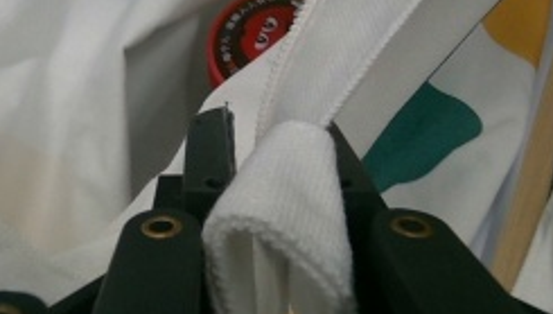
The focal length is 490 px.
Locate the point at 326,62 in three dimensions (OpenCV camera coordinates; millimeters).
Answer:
(10, -19, 99)

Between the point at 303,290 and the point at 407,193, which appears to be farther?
the point at 407,193

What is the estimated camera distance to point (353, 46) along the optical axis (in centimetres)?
9.7

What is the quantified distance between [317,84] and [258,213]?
0.04 m

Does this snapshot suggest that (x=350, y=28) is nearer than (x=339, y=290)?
No

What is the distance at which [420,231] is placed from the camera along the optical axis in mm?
74

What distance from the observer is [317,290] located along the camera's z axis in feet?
0.23

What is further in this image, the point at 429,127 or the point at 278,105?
the point at 429,127

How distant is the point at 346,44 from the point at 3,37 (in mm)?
190

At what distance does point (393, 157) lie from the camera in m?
0.24

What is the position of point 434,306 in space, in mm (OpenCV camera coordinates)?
(17, 16, 57)

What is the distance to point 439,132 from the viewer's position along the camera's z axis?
0.790 ft

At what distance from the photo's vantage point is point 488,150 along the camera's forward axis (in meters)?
0.24

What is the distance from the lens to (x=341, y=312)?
0.223ft

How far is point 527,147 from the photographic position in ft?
0.77

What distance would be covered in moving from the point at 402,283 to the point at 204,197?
0.111 feet

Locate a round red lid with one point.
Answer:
(249, 35)
